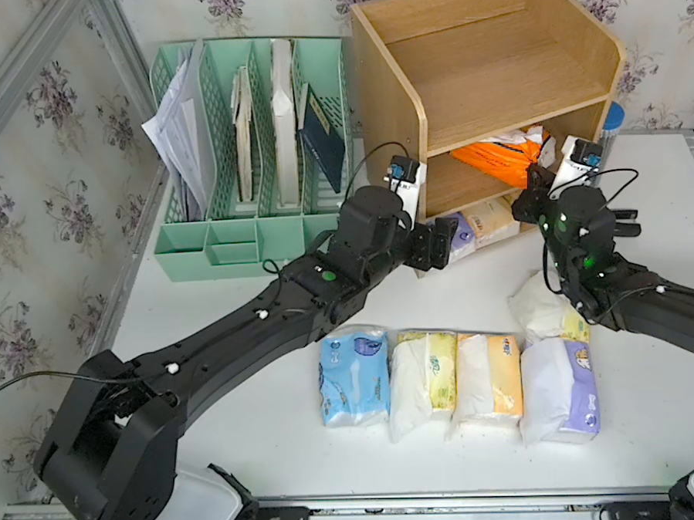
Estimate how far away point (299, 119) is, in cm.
100.6
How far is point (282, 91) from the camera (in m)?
0.92
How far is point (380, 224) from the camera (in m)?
0.62
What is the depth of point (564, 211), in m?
0.67
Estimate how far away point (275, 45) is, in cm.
99.6
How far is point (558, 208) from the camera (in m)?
0.69
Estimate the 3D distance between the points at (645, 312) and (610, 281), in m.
0.07
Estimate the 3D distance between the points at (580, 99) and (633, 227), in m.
0.35
